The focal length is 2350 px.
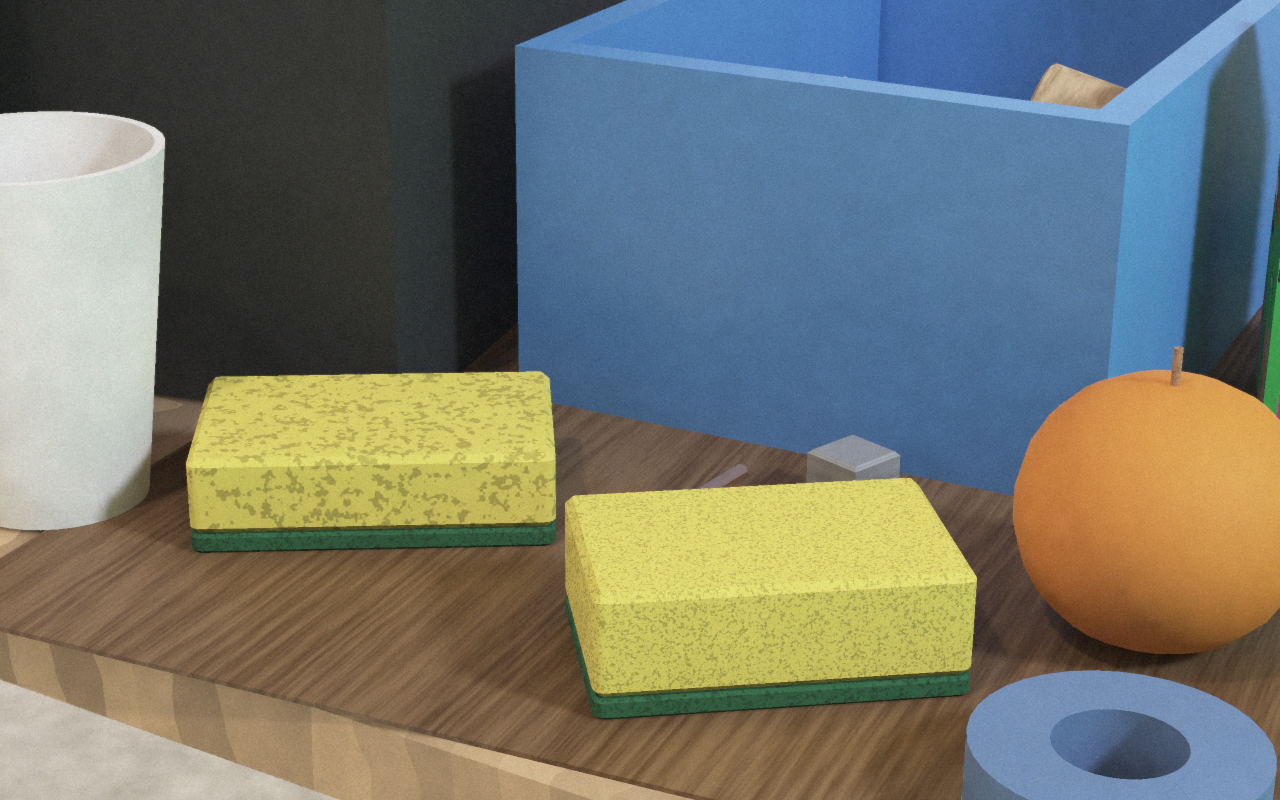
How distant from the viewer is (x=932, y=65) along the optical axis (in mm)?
993

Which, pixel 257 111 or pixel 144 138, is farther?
pixel 257 111

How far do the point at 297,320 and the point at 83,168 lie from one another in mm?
88

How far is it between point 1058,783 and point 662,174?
27.8 centimetres

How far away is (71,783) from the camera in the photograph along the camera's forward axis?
1.98 meters

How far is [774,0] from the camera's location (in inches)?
35.19

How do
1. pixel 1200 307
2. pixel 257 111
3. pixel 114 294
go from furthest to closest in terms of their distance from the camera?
pixel 1200 307 → pixel 257 111 → pixel 114 294

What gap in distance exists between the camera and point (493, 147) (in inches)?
32.08

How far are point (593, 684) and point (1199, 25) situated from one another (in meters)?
0.47

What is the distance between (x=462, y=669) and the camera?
24.15 inches

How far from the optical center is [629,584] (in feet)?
1.91

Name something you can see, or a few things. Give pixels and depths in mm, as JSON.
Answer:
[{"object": "sponge", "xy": [765, 598], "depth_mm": 582}]

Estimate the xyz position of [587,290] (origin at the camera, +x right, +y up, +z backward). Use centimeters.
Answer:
(-1.7, 3.6, -76.5)

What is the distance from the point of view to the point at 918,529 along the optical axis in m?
0.61

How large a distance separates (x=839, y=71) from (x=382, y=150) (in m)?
0.29

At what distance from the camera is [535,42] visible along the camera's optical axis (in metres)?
0.75

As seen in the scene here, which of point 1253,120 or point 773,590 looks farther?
point 1253,120

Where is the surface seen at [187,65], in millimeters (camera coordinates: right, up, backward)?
(-143, 106, -743)
